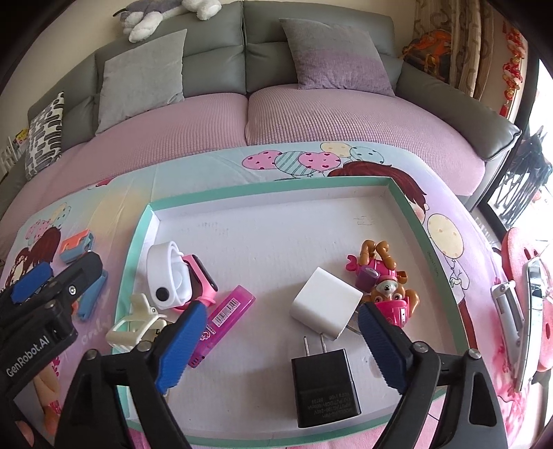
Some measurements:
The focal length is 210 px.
the spot at x=179, y=341 observed depth ... 7.6 centimeters
the spot at x=206, y=90 range from camera ... 64.9 centimeters
depth to the spot at x=170, y=365 ... 6.5 centimeters
the spot at x=346, y=306 camera depth ... 14.3 centimeters
closest between the spot at x=282, y=172 and the spot at x=342, y=206 ... the spot at x=342, y=206
true distance the spot at x=342, y=206 to the spot at x=406, y=146 ... 33.6 centimeters
the spot at x=406, y=146 depth ... 39.8 centimeters
